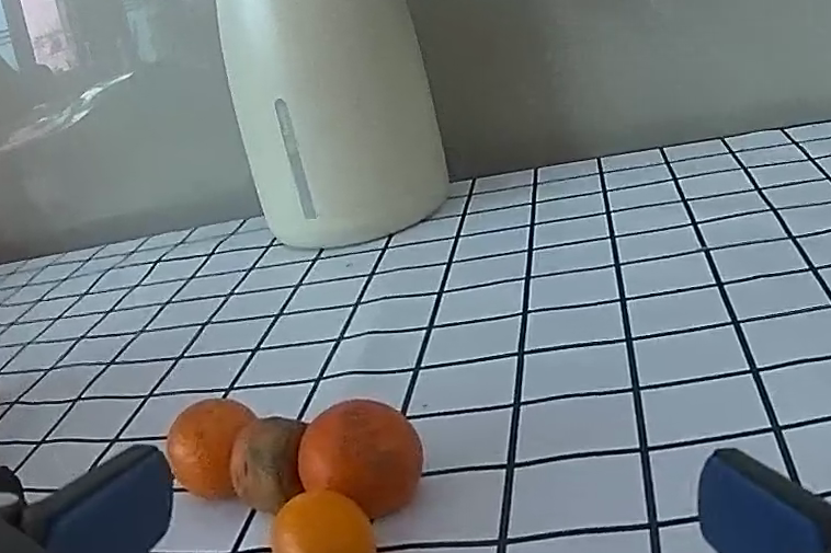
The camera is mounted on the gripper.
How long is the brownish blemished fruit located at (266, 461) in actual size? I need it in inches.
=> approx. 1.3 in
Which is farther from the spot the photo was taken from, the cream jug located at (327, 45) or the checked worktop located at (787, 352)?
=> the cream jug
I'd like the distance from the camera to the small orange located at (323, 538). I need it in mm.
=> approx. 231 mm
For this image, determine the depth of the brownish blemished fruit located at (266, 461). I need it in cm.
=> approx. 27.1 cm
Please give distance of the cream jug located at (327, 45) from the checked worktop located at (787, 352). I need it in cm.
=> approx. 32.8 cm
